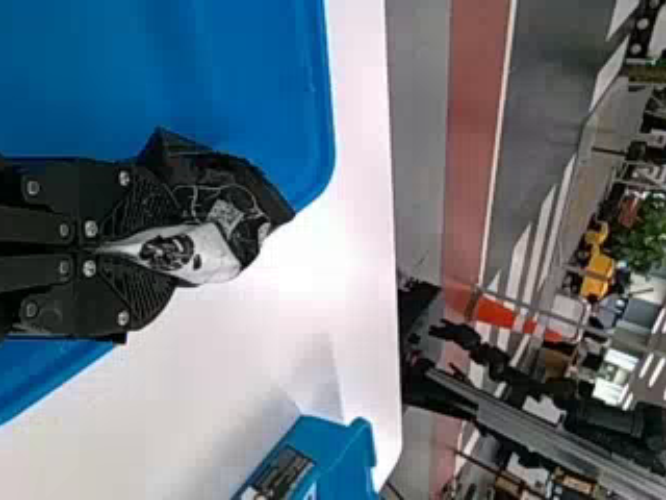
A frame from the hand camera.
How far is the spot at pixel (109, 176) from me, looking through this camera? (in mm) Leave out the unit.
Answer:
155
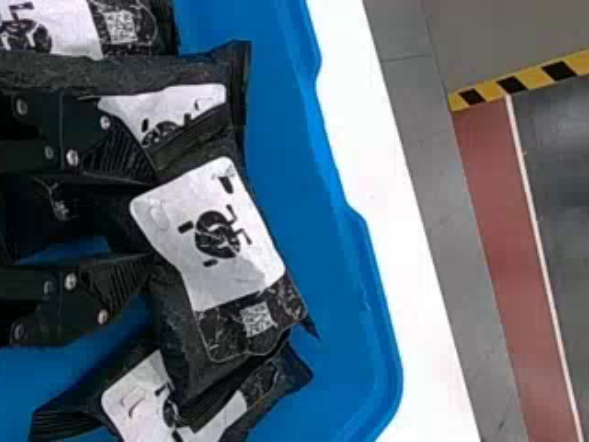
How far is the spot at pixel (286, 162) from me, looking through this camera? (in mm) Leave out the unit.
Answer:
230
